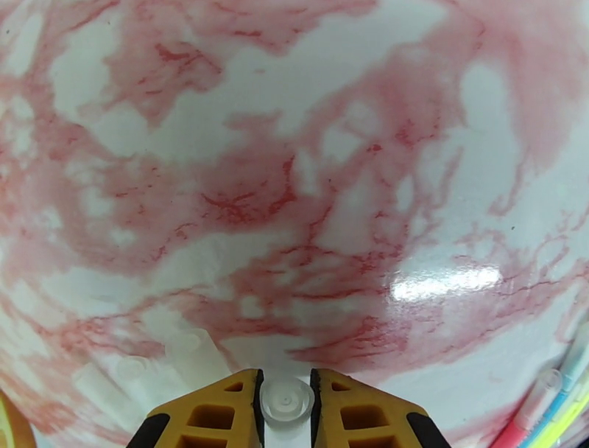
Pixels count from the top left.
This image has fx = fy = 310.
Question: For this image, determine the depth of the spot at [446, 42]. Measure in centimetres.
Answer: 5.3

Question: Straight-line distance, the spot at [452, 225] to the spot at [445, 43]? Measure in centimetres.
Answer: 4.4

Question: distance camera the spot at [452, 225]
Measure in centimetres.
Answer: 7.1

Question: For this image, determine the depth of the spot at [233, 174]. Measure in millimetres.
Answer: 70

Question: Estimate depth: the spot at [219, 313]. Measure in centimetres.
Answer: 8.7

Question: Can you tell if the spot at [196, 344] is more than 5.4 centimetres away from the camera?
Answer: Yes

